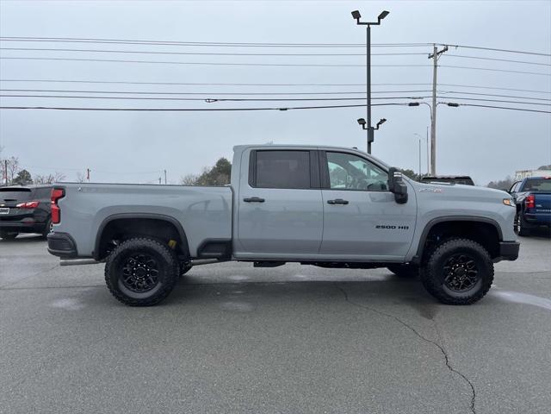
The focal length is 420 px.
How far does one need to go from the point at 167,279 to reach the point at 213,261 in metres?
0.68

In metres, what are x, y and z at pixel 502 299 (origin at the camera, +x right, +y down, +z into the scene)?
(3.19, 1.30, 5.95)

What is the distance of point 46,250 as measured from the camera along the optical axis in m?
10.8

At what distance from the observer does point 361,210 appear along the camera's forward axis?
5.45 meters

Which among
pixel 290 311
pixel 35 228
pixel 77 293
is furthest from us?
pixel 35 228

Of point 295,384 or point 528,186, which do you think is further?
point 528,186

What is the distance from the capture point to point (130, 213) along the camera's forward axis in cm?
539

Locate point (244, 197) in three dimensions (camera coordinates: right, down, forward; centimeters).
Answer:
(-41, -13, 547)

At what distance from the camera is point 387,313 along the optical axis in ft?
17.4

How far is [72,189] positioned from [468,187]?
17.0 ft

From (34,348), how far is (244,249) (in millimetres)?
2559

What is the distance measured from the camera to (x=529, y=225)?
12.4m

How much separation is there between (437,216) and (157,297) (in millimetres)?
3797

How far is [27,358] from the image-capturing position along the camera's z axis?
3.92m

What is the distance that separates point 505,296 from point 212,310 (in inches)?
166

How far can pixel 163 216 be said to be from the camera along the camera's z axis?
5414 mm

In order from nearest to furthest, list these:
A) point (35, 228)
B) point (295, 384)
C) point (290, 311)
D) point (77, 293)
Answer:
point (295, 384)
point (290, 311)
point (77, 293)
point (35, 228)

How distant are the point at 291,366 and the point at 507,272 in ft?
19.2

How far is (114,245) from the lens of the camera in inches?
230

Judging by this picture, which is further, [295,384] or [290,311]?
[290,311]

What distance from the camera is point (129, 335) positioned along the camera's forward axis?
4.52m

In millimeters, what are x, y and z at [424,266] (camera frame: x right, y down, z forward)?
(2013, 807, 5695)

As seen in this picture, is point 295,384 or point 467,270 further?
point 467,270
